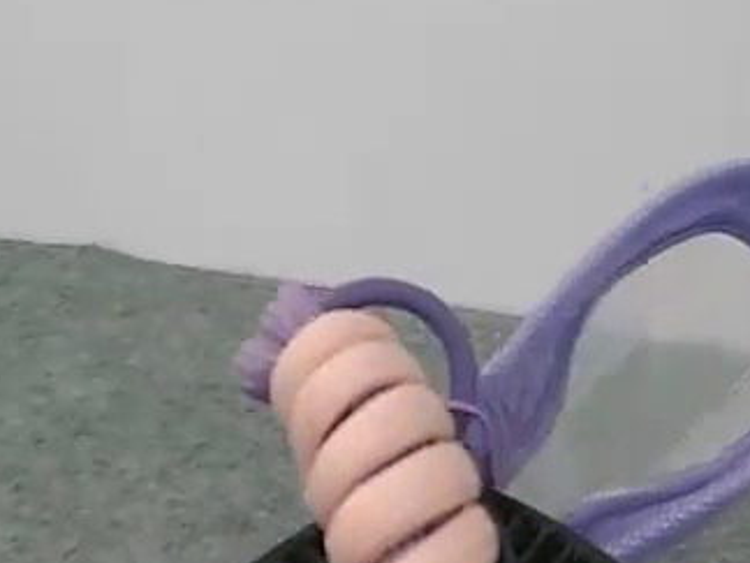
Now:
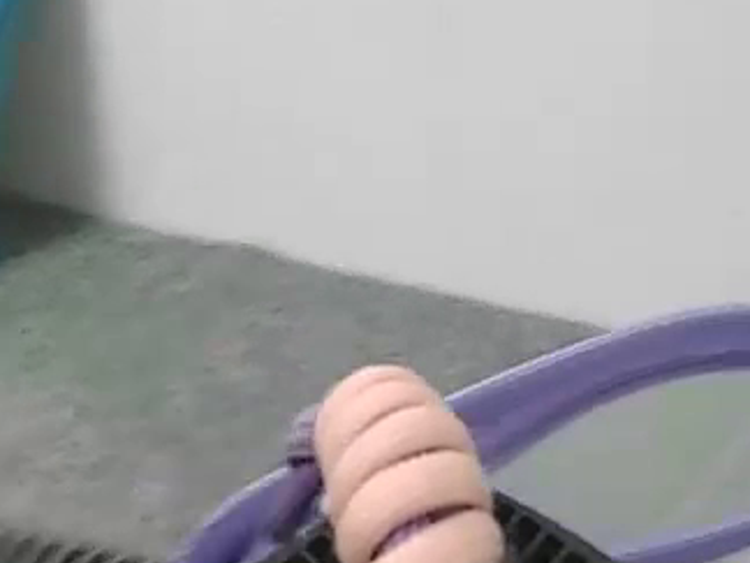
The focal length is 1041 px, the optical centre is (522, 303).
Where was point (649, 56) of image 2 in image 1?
[524, 8]
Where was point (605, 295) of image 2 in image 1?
[494, 273]
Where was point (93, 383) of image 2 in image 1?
out of view
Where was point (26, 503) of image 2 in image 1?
out of view
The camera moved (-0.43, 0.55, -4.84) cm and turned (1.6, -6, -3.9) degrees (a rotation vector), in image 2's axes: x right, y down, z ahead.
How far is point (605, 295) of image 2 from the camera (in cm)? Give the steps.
Match in image 1: (494, 273)
Lens distortion: small
Without the rotation = (494, 273) rotated by (-1.6, 6, 3.9) degrees = (604, 304)
Parallax in y = 304 - 295 = 9 px, too small to triangulate
Depth by eye ≈ 57.7 cm
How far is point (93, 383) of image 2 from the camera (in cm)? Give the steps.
Match in image 1: out of view, so can't triangulate
Depth by eye ≈ 50.4 cm
